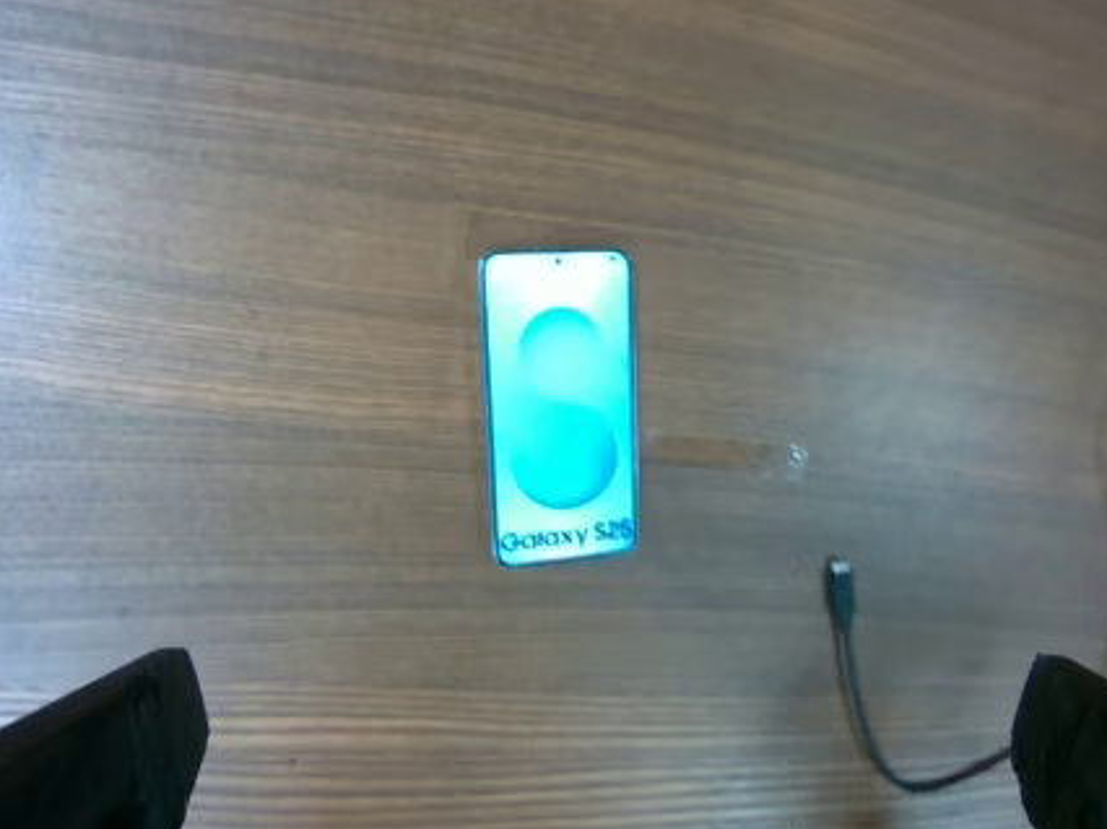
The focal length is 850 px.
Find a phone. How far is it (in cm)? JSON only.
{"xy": [559, 372], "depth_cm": 38.8}
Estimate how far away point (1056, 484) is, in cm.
50.2
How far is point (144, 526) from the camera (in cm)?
34.7
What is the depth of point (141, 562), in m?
0.349
